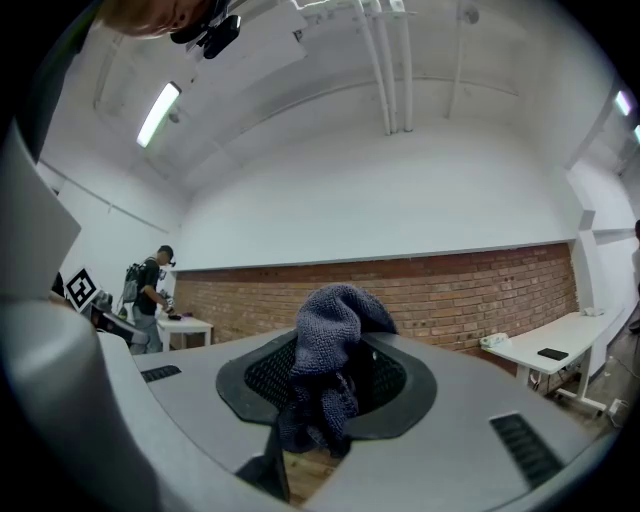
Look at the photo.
Q1. 1.5 in — is the point at 346,356 closer than that to the camera? Write 1 for yes and 0 for no.
A1. 0

Q2. Camera-to-point at 421,256 range?
A2. From where the picture was taken, the point at 421,256 is about 36.6 in away.

Q3. Estimate how far from the lens the point at 352,202 is.
A3. Relative to the camera, the point at 352,202 sits at a depth of 44.7 in.

Q4. Is the camera more than 23 in away from the point at 317,271? Write 1 for yes and 0 for no.
A4. 1

Q5. Which is nearer to us in this shot, the point at 287,324 or the point at 371,127?
A5. When the point at 287,324 and the point at 371,127 are compared by distance to the camera, the closer is the point at 287,324.

Q6. How far is the point at 235,125 from where the picture was taken?
A6. The depth at the point at 235,125 is 56.5 in.

Q7. If I drew a straight line from the point at 346,356 to the point at 287,324, how long would it be?
A7. The straight-line distance between the point at 346,356 and the point at 287,324 is 49.0 in.

Q8. In the actual world, the point at 235,125 is how far from the point at 317,271?
A8. From the point at 235,125 to the point at 317,271 it is 84.2 in.

